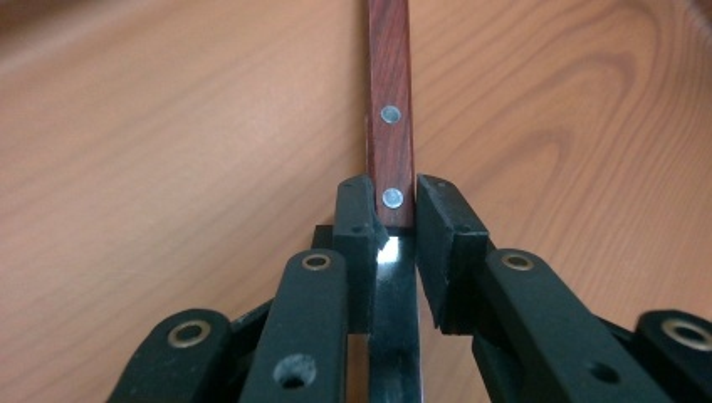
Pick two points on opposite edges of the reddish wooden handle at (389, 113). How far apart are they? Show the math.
Physical size ≈ 1.2 cm
Edges: (368, 114), (410, 113)
Apparent size = √((410 − 368)² + (114 − 113)²) = 42 px
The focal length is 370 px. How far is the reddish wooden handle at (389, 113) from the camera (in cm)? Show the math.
Distance = focal length × physical size ÷ apparent size = 370 × 1.2 ÷ 42 = 10.6 cm
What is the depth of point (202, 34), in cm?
11.5
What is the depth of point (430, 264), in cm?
8.5
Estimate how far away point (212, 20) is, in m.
0.117
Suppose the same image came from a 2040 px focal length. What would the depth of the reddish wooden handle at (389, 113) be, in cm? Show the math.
Distance = focal length × physical size ÷ apparent size = 2040 × 1.2 ÷ 42 = 58.3 cm
